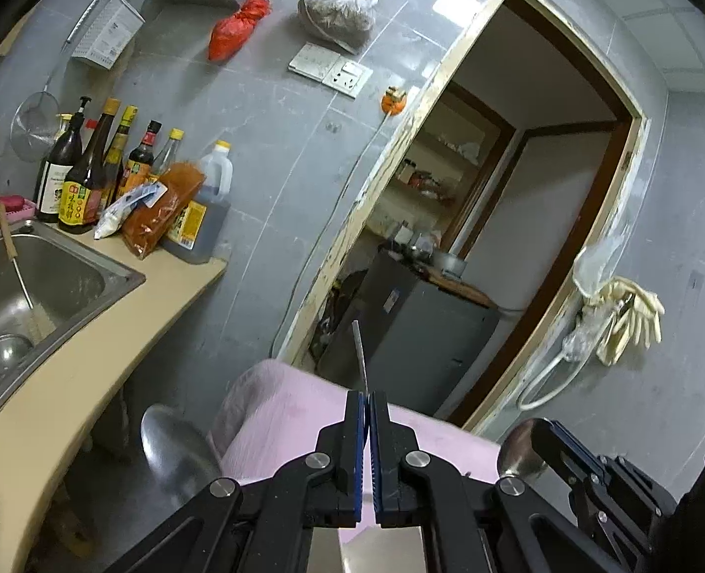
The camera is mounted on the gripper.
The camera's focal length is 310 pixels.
Which of these is closer to the viewer: the spot at pixel 386,209 or the spot at pixel 333,279? Answer: spot at pixel 333,279
Where along the depth axis is the spot at pixel 412,295, counting from the camera (mm)? Number only. Answer: 1131
Give me the range from the camera to the spot at pixel 384,556. Answer in mm. Number only. Answer: 164
From the camera, how far is the spot at pixel 421,276 (mm)? Number only. Answer: 1189
Estimate the distance from the camera to the spot at pixel 242,86. Answer in mm. Number only. Answer: 543
